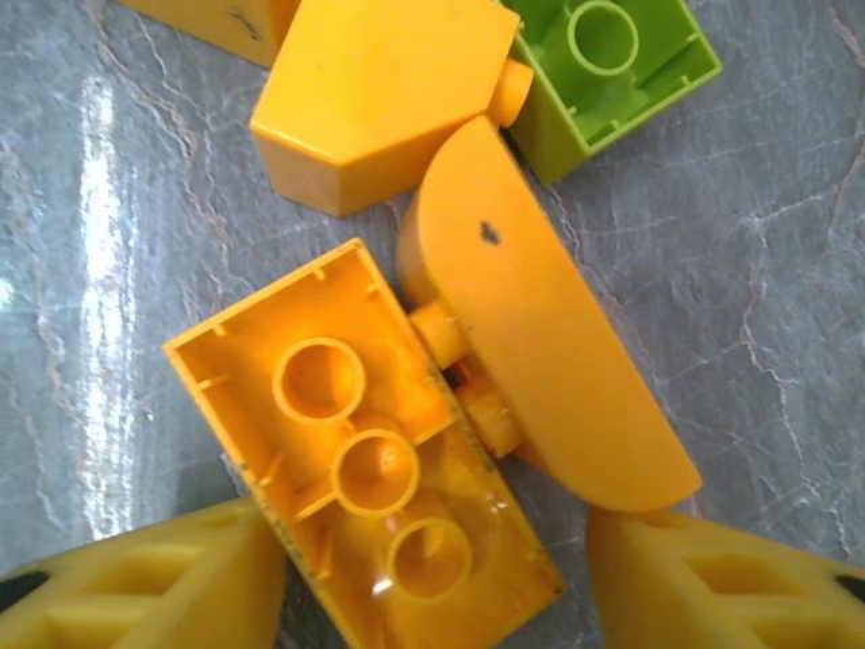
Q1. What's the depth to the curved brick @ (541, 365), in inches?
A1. About 2.8 inches from the camera.

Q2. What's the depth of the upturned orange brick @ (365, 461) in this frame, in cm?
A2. The depth is 7.7 centimetres.

